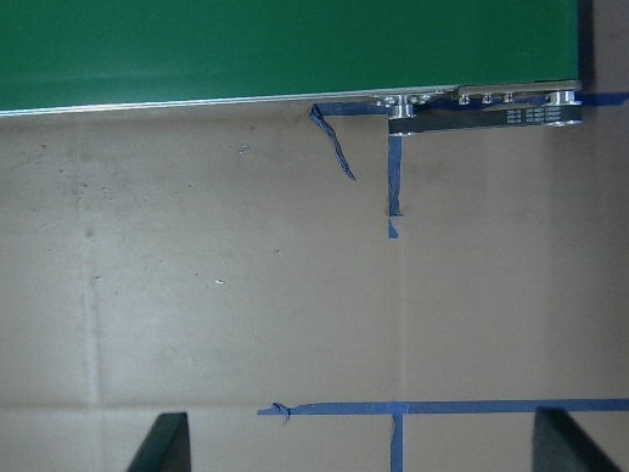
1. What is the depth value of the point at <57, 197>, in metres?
About 0.455 metres
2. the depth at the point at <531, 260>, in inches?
About 17.4 inches
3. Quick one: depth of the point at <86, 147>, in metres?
About 0.448 metres
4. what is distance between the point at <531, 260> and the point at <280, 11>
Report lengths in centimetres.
About 26.7 centimetres
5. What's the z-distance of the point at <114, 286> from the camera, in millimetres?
About 462 millimetres
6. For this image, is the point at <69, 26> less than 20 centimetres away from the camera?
No
